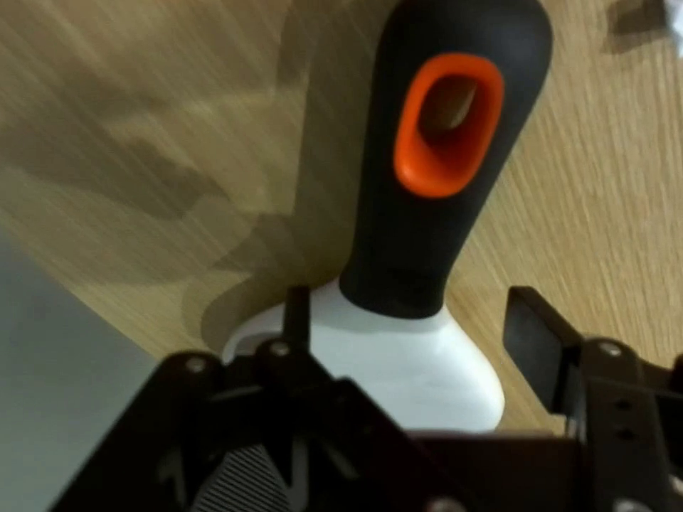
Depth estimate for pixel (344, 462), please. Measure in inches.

~3.2in

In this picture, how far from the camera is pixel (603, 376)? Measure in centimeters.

~11.1cm

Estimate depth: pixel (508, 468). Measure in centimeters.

~8.9cm

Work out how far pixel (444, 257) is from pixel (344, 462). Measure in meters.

~0.092m

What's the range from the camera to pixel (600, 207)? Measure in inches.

~6.3in

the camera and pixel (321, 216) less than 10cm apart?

no

